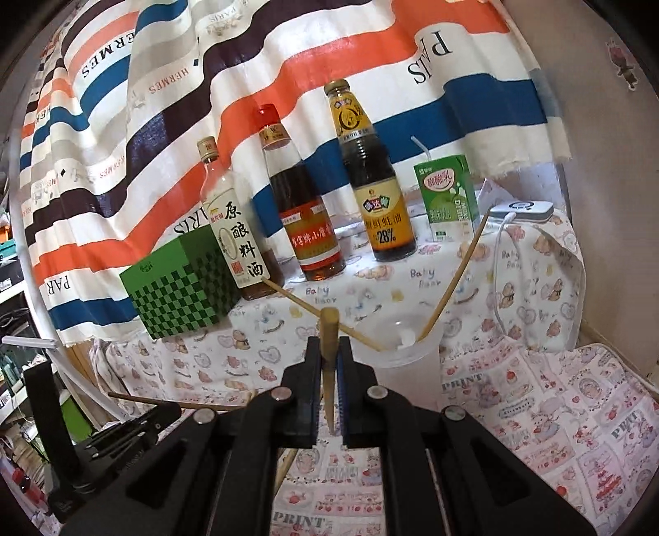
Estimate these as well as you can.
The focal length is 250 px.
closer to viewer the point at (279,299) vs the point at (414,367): the point at (414,367)
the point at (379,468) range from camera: 0.19 m
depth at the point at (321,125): 0.29 m
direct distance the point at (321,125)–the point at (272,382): 0.39 m
